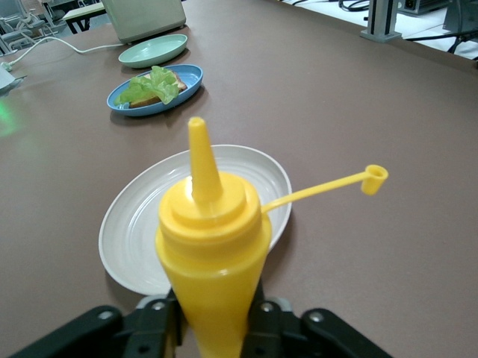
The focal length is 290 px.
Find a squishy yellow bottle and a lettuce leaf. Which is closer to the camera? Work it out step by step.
Squishy yellow bottle: at (213, 234), depth ≈ 8.6 cm
Lettuce leaf: at (161, 86), depth ≈ 53.0 cm
Comparison: 8.6 < 53.0
Answer: squishy yellow bottle
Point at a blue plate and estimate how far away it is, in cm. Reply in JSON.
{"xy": [190, 74], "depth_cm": 61.9}
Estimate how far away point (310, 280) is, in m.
0.235
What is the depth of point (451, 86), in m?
0.401
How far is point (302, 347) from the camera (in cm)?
10.5
